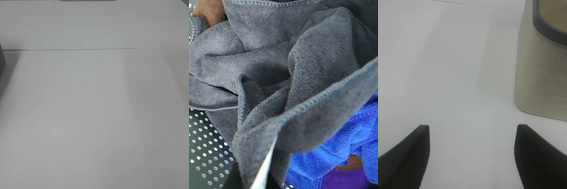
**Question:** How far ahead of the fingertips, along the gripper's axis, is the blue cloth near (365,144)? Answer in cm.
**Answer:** 15.0 centimeters

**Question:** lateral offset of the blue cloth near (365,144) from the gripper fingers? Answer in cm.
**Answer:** Right: 11.8 centimeters

